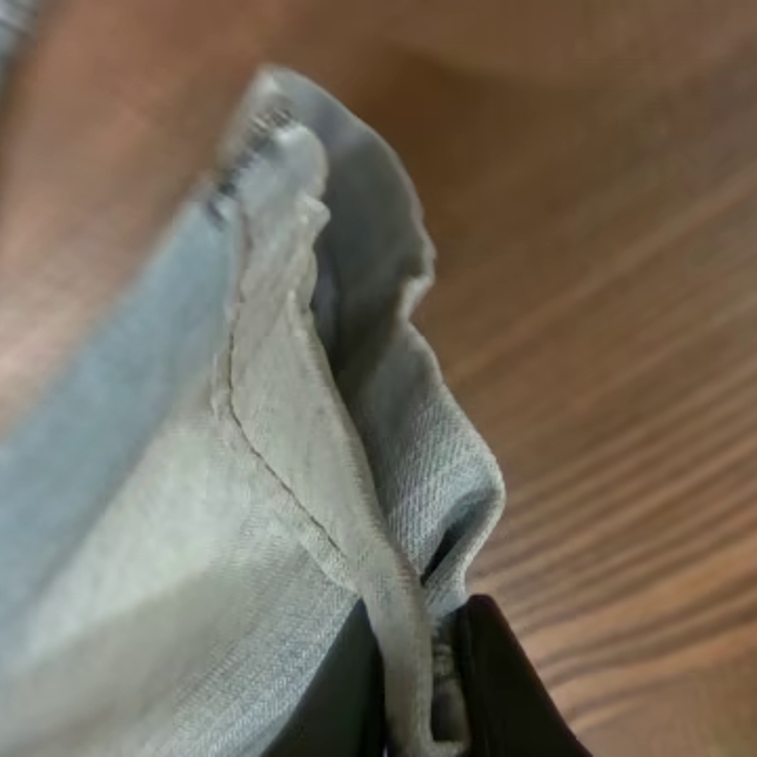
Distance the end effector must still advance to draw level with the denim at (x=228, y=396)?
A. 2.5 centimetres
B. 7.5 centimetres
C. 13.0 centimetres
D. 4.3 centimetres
C

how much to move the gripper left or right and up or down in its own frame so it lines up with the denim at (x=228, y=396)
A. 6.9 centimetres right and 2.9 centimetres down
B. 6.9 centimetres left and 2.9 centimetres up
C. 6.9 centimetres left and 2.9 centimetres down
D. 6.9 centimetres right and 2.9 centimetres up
C

